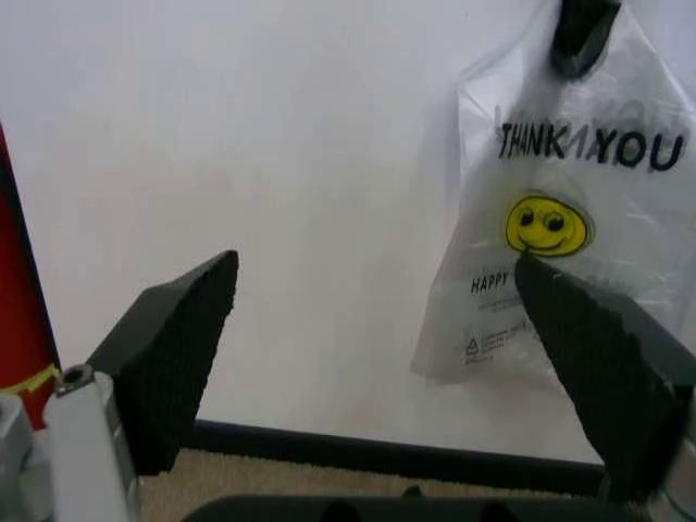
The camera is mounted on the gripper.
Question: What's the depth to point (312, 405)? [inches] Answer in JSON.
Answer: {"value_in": 23.7}

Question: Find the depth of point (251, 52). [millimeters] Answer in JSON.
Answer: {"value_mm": 459}

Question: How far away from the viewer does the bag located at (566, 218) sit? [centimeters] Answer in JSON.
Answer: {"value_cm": 45.0}

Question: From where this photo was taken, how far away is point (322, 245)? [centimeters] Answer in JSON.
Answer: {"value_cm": 52.3}

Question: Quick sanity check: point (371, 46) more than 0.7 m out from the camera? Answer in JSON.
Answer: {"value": false}

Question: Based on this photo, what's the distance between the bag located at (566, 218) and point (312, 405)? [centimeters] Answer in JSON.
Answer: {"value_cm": 43.3}

